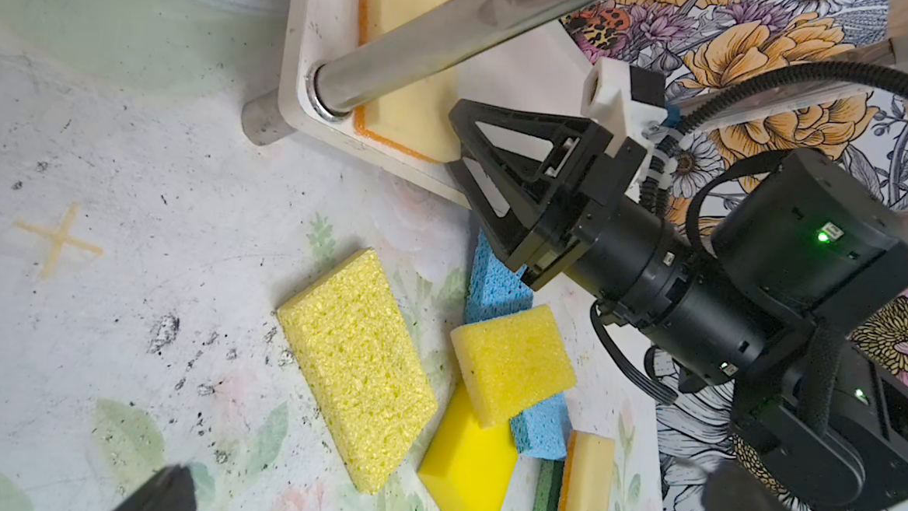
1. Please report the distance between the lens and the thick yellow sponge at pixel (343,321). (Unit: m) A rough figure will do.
The thick yellow sponge at pixel (343,321) sits about 0.32 meters away.
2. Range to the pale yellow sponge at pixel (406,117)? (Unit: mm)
About 284 millimeters.
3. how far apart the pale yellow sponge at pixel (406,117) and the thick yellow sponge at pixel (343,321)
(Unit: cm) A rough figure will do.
Looks like 12 centimeters.
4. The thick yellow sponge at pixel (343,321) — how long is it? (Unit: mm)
It comes to about 124 millimeters.
